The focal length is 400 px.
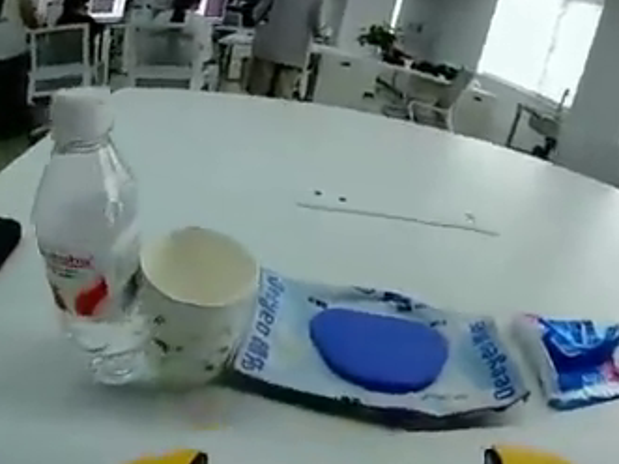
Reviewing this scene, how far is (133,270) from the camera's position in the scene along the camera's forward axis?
0.642ft

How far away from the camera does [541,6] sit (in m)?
3.107

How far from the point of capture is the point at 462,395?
0.818 feet

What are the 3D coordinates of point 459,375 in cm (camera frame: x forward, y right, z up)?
(26.9, 11.3, -10.7)

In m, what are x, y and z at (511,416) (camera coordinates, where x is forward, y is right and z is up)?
(0.246, 0.152, -0.137)

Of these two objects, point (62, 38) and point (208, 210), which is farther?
point (62, 38)

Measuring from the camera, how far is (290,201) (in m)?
0.487

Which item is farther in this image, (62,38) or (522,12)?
(522,12)

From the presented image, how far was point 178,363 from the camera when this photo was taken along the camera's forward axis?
21.8cm

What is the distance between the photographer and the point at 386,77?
313.9 centimetres

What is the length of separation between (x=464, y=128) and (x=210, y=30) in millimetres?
2264

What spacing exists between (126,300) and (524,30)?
180.12 inches

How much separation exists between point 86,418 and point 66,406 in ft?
0.059

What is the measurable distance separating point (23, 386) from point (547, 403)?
0.400m

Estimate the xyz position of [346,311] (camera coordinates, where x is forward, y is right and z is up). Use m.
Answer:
(0.309, 0.030, -0.063)

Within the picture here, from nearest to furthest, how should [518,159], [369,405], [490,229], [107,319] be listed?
1. [107,319]
2. [369,405]
3. [490,229]
4. [518,159]

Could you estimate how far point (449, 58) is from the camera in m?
4.847

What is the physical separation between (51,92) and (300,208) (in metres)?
2.690

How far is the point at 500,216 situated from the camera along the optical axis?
0.585 metres

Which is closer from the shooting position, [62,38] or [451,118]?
[62,38]

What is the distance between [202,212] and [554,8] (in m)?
4.183

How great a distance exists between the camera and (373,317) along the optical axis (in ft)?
1.014

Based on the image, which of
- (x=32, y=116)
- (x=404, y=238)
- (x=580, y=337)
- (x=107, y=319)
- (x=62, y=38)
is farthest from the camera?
(x=32, y=116)
